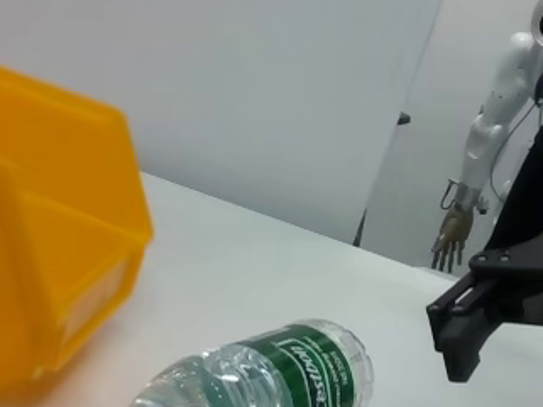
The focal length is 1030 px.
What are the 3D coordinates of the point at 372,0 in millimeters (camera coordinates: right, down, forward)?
(81, -163, 835)

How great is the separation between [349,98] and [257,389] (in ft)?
1.472

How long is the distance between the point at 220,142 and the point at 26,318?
45.8cm

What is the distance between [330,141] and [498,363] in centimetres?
25.3

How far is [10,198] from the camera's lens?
0.414m

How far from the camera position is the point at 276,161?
877 millimetres

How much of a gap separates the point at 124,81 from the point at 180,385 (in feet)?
1.552

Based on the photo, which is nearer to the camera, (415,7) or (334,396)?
(334,396)

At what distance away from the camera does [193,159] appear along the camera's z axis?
88.0cm

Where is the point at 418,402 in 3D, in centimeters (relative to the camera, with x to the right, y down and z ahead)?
(8.7, 11.9, 61.0)

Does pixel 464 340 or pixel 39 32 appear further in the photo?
pixel 39 32

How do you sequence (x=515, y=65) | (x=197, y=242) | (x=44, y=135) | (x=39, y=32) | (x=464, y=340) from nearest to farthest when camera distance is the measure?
(x=464, y=340) → (x=44, y=135) → (x=197, y=242) → (x=39, y=32) → (x=515, y=65)

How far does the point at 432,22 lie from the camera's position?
0.839m

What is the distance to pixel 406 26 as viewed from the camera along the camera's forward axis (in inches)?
33.08

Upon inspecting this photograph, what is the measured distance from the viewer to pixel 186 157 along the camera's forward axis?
87.9 centimetres

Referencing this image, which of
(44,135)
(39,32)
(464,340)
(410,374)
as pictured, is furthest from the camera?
(39,32)

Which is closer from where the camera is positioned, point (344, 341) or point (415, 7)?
point (344, 341)

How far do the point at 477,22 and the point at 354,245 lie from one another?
5.670 feet

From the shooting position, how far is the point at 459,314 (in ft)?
1.516

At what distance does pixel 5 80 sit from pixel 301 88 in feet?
1.161

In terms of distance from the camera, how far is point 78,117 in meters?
0.539

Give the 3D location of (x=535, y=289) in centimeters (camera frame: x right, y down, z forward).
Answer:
(11.8, 3.9, 46.2)

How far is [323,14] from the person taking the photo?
2.751 ft
